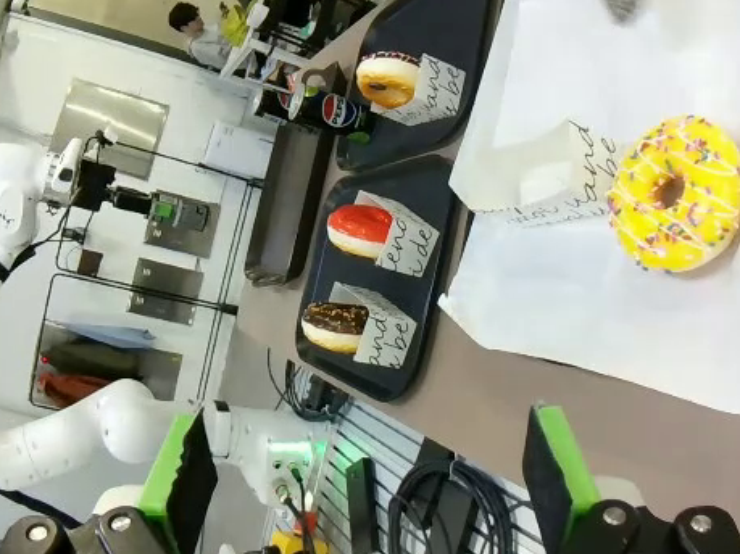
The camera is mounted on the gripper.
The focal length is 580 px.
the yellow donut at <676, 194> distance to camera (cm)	30.3
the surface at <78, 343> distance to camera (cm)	402.1
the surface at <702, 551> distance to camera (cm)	7.8
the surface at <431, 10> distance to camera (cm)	70.4
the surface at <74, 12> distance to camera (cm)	386.4
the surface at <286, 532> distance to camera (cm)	99.0
